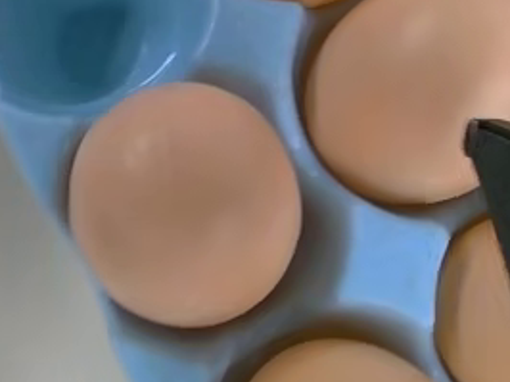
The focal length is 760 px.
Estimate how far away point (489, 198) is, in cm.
9.5
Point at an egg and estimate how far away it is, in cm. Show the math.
Location: (185, 200)
Endpoints: (131, 95), (241, 315)
Size in the image = sqrt((241 - 131)**2 + (315 - 95)**2) = 246 px
Physical size ~ 3.8 cm
Distance from the camera = focal length * physical size / size in the image = 760 * 3.8 / 246 = 11.7 cm
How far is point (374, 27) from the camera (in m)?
0.127
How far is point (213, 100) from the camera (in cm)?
12.0
